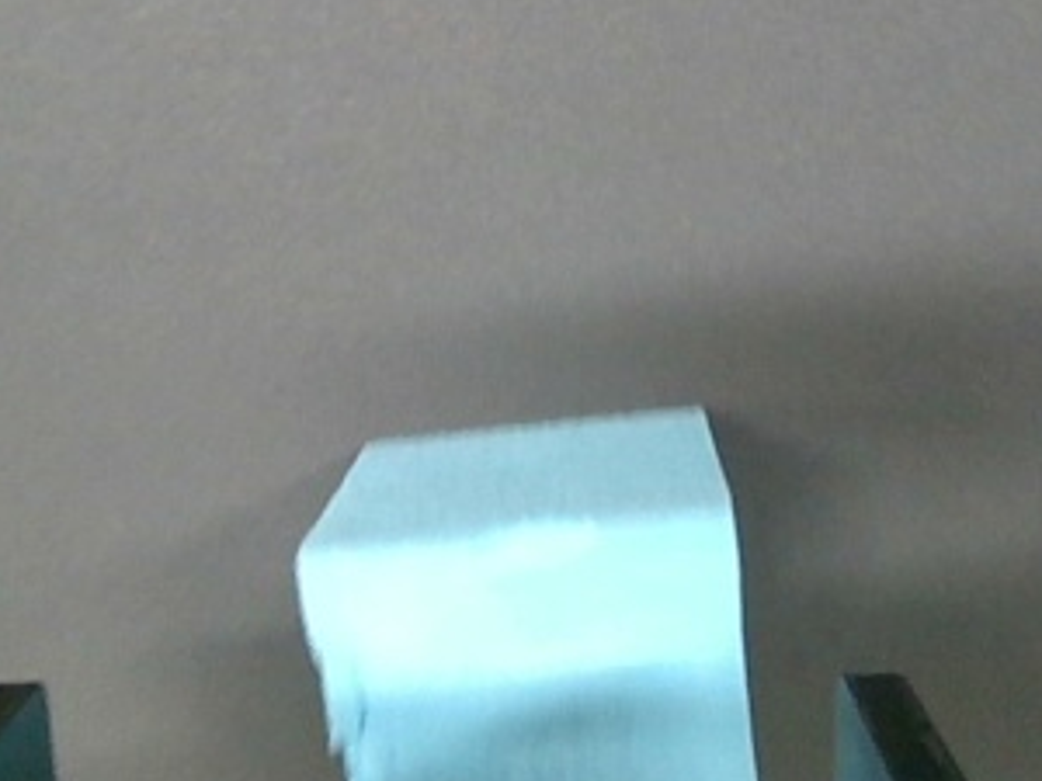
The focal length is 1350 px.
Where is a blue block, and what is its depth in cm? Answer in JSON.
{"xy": [519, 591], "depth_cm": 16.6}
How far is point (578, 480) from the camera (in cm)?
18.6
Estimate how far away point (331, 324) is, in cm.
22.9
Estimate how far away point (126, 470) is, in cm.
23.4
